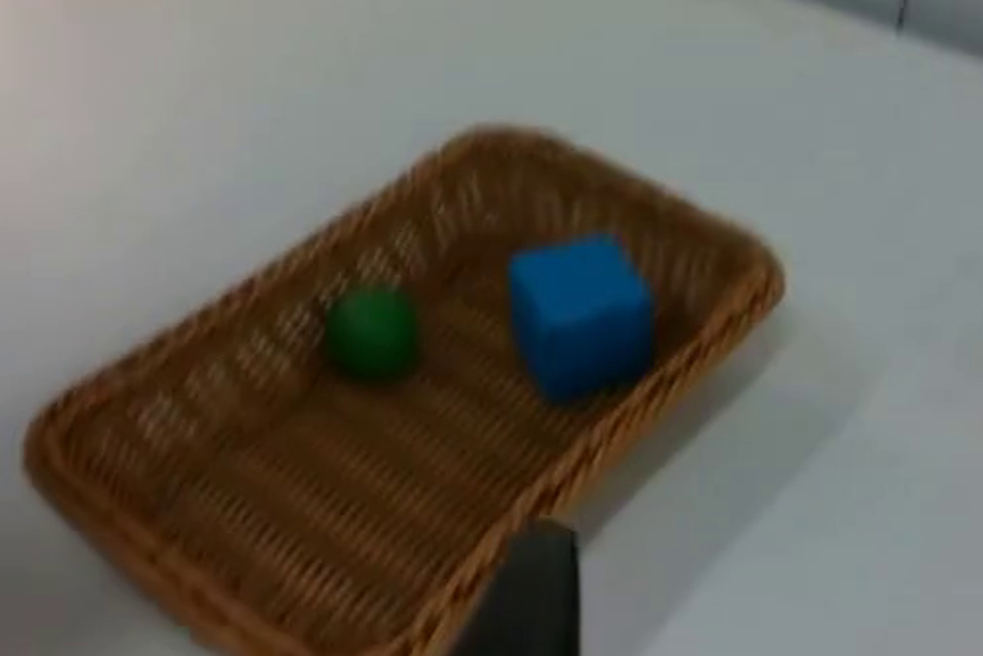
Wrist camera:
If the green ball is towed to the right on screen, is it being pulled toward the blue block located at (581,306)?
yes
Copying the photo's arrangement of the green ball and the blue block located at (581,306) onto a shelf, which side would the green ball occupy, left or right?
left
